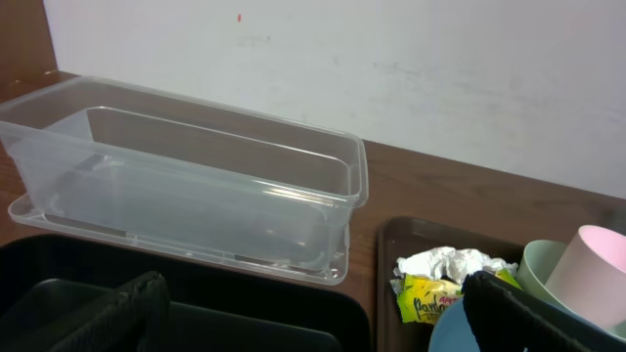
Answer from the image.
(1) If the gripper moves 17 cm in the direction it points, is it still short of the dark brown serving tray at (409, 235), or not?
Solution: yes
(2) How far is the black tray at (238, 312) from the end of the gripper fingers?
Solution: About 19.1 cm from the black tray at (238, 312).
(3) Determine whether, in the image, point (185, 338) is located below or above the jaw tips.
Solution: In the image, point (185, 338) is below the jaw tips.
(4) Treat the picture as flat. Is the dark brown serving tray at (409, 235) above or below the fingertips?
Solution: In the picture, the dark brown serving tray at (409, 235) is above the fingertips.
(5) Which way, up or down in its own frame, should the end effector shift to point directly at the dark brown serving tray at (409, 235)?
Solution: For pointing at the dark brown serving tray at (409, 235), the required vertical shift in the gripper's frame is down.
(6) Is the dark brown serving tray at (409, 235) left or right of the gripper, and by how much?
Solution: 11.5 cm right to line up with the dark brown serving tray at (409, 235).
